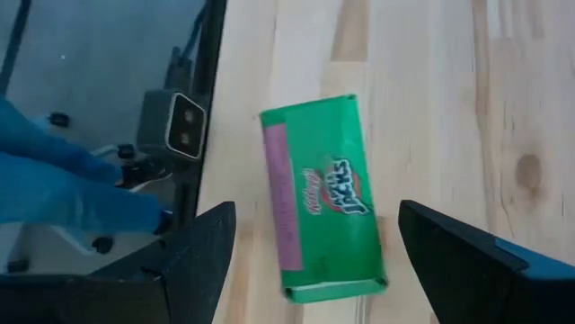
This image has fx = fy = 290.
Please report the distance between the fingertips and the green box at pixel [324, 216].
0.007 m
